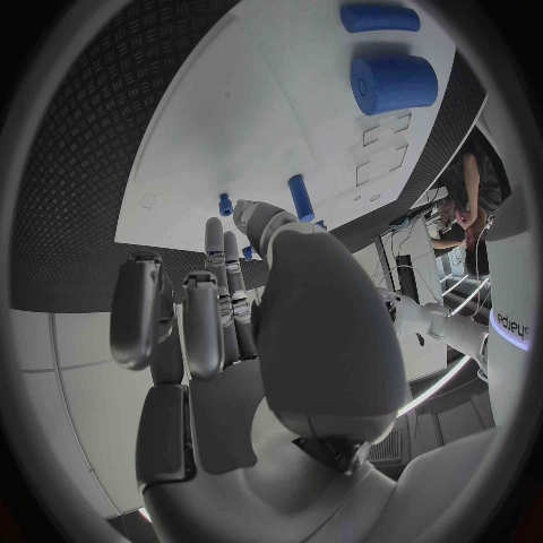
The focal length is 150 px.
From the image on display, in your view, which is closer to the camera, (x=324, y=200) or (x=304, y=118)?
(x=304, y=118)

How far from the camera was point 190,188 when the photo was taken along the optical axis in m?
0.128

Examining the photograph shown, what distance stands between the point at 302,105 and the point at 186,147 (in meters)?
0.089

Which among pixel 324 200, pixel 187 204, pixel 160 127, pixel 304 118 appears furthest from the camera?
pixel 324 200

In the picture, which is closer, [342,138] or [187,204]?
[342,138]

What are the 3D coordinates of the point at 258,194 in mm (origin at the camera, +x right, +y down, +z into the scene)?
(-11, -71, 170)

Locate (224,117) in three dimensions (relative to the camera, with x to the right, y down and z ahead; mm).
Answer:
(-29, -83, 80)

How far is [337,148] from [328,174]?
0.037 m

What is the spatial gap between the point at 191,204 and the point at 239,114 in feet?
0.315

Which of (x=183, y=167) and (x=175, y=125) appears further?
(x=183, y=167)

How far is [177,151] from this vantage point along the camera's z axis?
0.089 meters

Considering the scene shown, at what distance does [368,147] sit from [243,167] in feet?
0.424

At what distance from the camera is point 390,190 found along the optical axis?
0.233m

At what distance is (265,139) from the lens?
0.107 metres

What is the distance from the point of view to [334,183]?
0.603 feet

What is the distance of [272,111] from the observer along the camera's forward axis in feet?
0.281

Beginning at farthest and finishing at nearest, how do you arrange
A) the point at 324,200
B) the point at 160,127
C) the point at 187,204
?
the point at 324,200, the point at 187,204, the point at 160,127

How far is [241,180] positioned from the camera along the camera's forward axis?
142mm

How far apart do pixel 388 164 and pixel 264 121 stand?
17.1 centimetres

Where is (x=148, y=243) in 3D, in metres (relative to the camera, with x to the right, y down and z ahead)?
(-0.176, -0.031, 0.182)

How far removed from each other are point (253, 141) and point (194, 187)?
67 mm

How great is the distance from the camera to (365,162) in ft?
0.440

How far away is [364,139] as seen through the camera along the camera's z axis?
111 mm
